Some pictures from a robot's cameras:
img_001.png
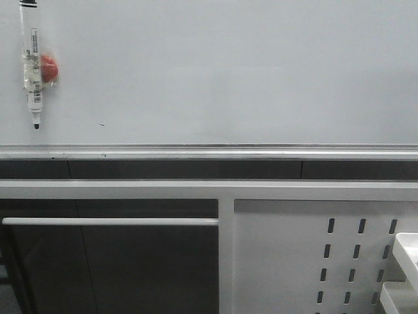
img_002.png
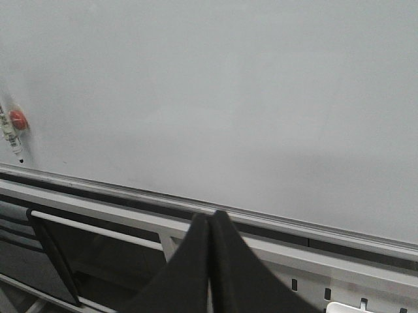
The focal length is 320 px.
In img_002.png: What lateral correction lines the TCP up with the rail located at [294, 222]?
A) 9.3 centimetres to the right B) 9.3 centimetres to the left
A
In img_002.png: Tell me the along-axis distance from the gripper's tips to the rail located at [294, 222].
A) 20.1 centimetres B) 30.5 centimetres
A
